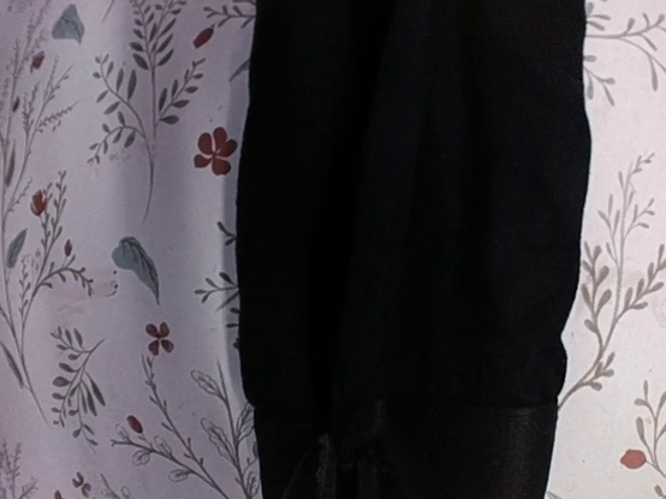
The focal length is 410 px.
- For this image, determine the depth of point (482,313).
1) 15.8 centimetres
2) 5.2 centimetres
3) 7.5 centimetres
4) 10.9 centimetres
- 4) 10.9 centimetres
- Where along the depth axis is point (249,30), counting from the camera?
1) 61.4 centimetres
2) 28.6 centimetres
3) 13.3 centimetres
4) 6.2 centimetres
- 3) 13.3 centimetres
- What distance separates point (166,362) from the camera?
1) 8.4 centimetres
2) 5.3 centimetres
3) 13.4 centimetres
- 3) 13.4 centimetres
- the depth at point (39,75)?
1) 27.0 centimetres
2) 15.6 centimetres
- 2) 15.6 centimetres
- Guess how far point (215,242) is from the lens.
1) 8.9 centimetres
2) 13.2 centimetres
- 2) 13.2 centimetres
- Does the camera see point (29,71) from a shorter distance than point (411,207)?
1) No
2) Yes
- 1) No
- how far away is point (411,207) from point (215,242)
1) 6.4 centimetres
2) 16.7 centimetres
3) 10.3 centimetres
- 1) 6.4 centimetres
